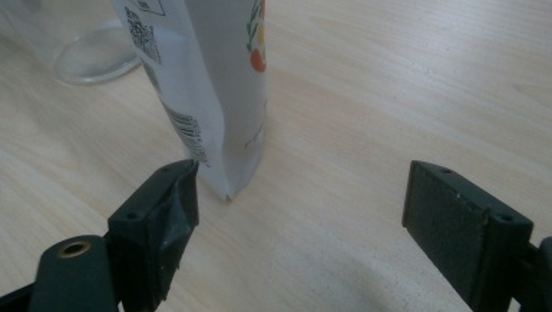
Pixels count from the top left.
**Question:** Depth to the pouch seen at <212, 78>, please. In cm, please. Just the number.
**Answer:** 10.6

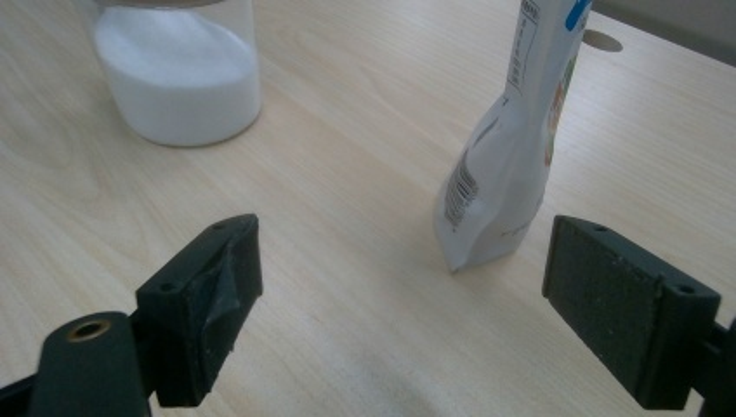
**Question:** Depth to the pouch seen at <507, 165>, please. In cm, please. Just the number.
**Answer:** 13.7

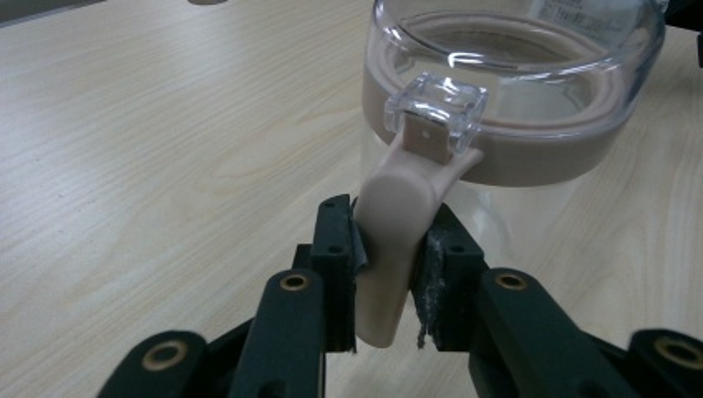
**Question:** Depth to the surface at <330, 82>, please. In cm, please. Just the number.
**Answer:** 28.2

